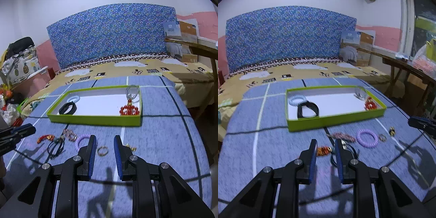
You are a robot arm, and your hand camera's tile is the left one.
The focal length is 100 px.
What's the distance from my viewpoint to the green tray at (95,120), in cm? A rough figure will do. 25 cm
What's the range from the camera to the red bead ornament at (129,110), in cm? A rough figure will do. 25 cm
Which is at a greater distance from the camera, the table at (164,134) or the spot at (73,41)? The spot at (73,41)
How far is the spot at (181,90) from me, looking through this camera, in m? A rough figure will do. 0.50 m
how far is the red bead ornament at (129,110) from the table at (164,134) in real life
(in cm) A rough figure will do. 10 cm
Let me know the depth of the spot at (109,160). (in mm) 174 mm
